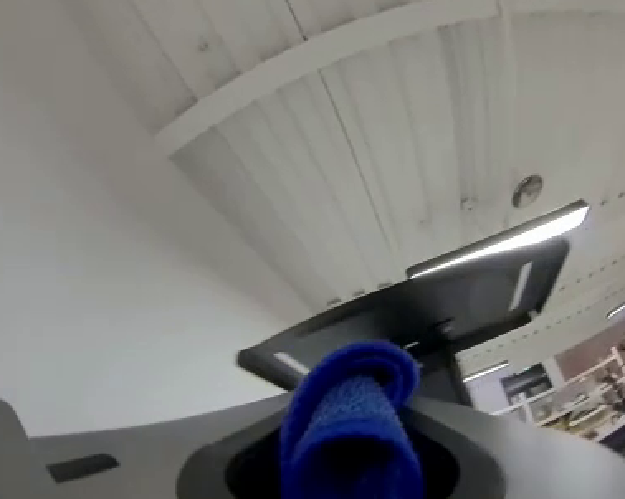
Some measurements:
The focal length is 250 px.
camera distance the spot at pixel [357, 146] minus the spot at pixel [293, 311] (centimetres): -48
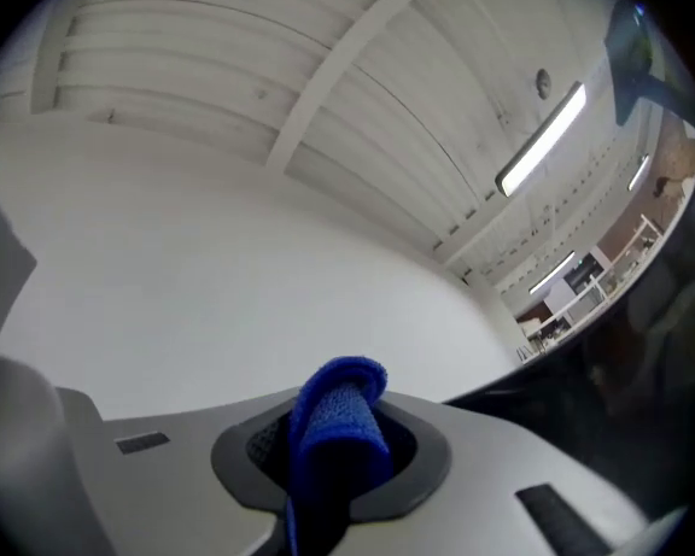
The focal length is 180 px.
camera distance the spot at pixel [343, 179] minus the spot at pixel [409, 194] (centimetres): -20
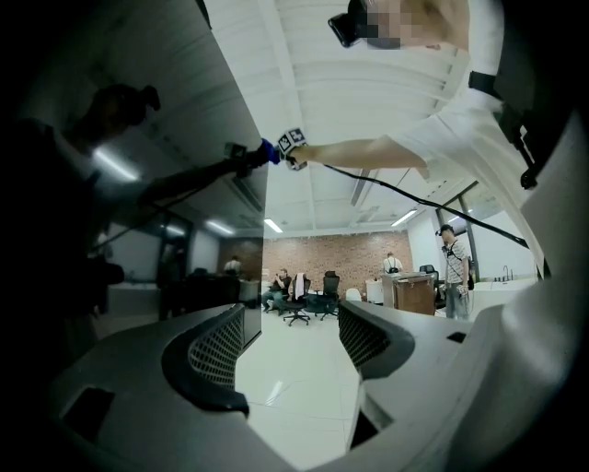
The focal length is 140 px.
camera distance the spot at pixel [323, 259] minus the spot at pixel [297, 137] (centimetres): 391
